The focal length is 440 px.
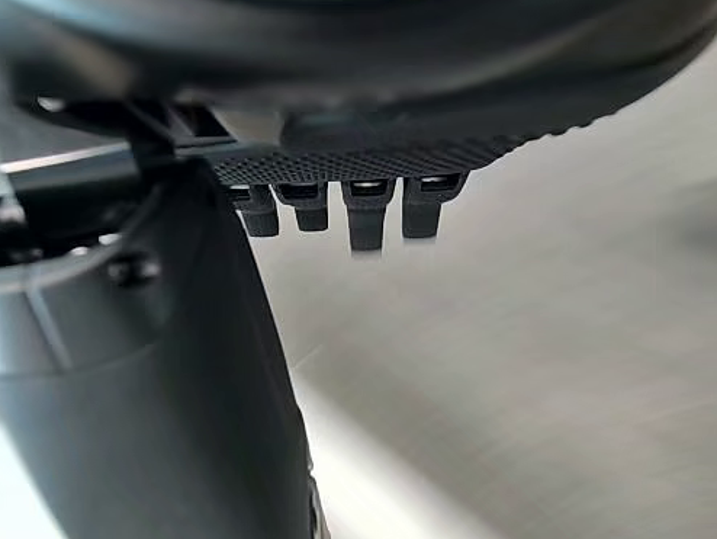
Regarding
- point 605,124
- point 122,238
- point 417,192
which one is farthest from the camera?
point 605,124

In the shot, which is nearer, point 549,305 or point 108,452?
point 108,452

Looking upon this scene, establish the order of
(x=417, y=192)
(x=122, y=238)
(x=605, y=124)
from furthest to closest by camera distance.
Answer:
(x=605, y=124)
(x=417, y=192)
(x=122, y=238)

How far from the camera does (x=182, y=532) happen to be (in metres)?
0.064

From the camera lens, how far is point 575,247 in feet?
1.727

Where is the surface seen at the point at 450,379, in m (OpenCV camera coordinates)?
(0.122, 0.149, 0.585)

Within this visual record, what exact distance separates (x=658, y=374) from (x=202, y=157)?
585 mm

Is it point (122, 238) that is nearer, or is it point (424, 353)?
point (122, 238)

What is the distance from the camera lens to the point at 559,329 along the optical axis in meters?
0.537

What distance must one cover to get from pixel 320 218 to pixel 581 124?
0.087 metres

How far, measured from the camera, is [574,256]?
52.7 cm

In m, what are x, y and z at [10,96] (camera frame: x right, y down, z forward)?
(-0.041, -0.020, 0.049)

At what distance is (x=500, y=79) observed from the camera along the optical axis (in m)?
0.053

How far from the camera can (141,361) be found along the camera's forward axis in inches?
2.10

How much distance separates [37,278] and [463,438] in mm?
609

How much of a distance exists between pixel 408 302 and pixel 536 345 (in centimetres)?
16.7

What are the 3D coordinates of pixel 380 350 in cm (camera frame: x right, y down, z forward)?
(3.1, 11.7, 61.8)

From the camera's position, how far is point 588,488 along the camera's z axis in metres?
0.533

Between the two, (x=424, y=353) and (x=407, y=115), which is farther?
(x=424, y=353)

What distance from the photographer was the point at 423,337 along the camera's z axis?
1.954 ft

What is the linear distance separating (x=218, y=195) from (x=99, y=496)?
46 mm

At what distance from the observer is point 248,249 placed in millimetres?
71

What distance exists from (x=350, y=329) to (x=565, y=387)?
0.285 meters
